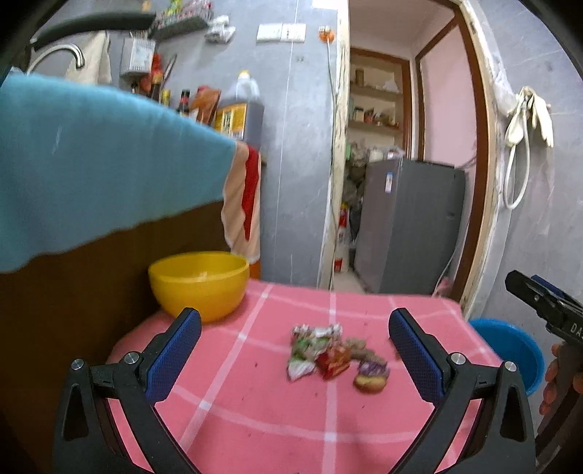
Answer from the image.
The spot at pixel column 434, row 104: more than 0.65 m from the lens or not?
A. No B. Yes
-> B.
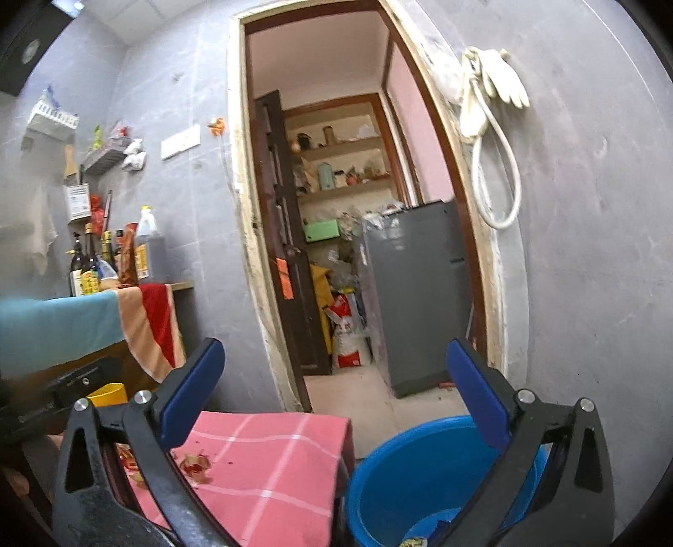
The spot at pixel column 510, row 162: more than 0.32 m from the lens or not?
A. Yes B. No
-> A.
